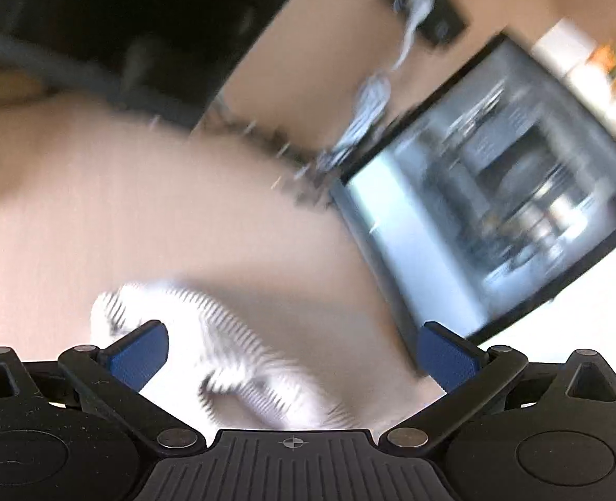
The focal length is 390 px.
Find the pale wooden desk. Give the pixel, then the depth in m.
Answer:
[56,240], 0.254 m

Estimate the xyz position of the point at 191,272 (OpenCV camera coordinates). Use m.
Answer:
(-0.104, 0.020, 0.342)

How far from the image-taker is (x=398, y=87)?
61.6cm

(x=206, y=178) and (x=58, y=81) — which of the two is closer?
(x=58, y=81)

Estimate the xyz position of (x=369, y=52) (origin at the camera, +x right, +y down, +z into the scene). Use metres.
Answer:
(0.094, -0.297, 0.533)

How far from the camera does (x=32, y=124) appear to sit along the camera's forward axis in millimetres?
286

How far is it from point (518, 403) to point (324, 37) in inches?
20.62

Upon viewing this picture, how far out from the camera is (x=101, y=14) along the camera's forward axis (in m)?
0.197

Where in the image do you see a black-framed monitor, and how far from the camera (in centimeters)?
[500, 198], 48.4 centimeters

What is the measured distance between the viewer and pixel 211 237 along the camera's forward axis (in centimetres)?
38.9

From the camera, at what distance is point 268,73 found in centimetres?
50.3

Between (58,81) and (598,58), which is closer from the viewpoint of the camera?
(58,81)

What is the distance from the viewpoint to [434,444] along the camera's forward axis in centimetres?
6.1

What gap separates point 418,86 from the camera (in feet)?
2.060

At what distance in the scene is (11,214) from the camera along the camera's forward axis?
233 millimetres

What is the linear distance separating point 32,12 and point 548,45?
824 millimetres

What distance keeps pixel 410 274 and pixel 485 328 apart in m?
0.141

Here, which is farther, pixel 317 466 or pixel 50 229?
pixel 50 229

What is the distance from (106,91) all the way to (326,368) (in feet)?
1.020
